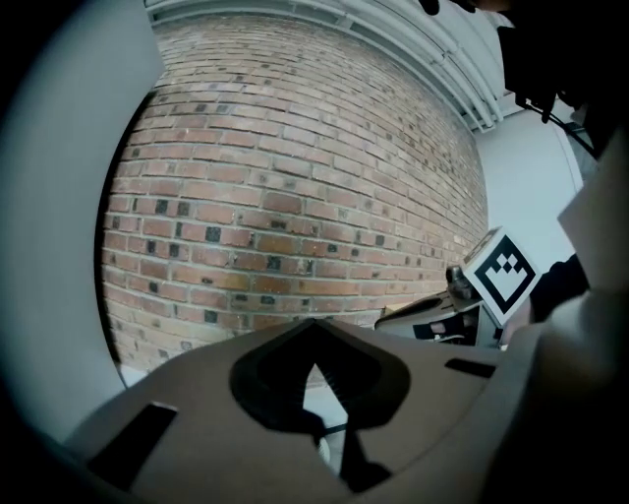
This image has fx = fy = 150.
In terms of distance to the camera, between the surface at 224,168 and the surface at 308,115 the larger belongs to the surface at 308,115.
The surface at 390,320 sits 6 inches from the camera.
When the surface at 429,263 and the surface at 307,226 are compared by distance to the camera, the closer is the surface at 307,226.
